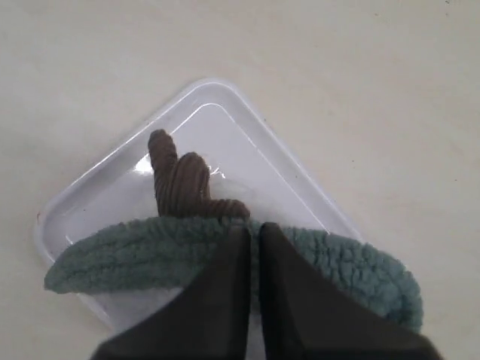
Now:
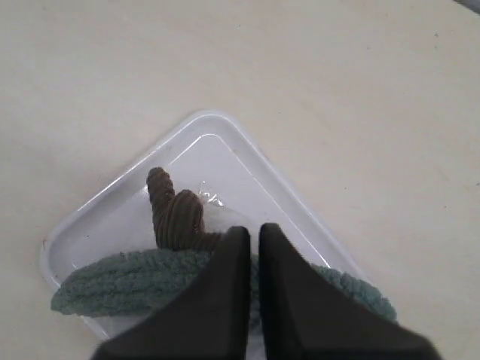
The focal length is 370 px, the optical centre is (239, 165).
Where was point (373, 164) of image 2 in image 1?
[381, 136]
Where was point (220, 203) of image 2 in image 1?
[223, 176]
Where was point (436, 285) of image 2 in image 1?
[443, 260]
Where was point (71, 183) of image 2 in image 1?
[65, 154]
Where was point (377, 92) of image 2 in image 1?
[386, 60]
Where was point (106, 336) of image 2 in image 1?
[106, 316]
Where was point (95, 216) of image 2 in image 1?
[91, 189]
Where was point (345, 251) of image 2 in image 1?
[352, 226]
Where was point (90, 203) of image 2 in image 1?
[86, 175]
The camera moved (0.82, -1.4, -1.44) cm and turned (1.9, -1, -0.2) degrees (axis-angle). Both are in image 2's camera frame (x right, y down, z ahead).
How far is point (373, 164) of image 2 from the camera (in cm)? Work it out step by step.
Same point in image 1: (381, 136)
Lens distortion: small
Without the rotation = (381, 136) rotated by (-1.9, 1, 0.2) degrees = (388, 149)
Parallax in x = 388 - 373 = 15 px
Pixels from centre = 388 - 239 = 149 px
Depth = (focal length * move right - pixels from centre * move ahead) / parallax = (370 * 0.82 - 149 * (-1.44)) / 15 = (303.4 - (-214.56)) / 15 = 517.96 / 15 = 34.5 cm
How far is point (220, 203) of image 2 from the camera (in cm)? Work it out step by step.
Same point in image 1: (223, 176)
Lens distortion: small
Without the rotation = (223, 176) rotated by (-1.9, 1, 0.2) degrees = (229, 188)
Parallax in y = 188 - 203 = -15 px
Pixels from centre = 188 - 165 = 23 px
Depth = (focal length * move down - pixels from centre * move ahead) / parallax = (370 * (-1.4) - 23 * (-1.44)) / (-15) = (-518 - (-33.12)) / (-15) = -484.88 / (-15) = 32.3 cm
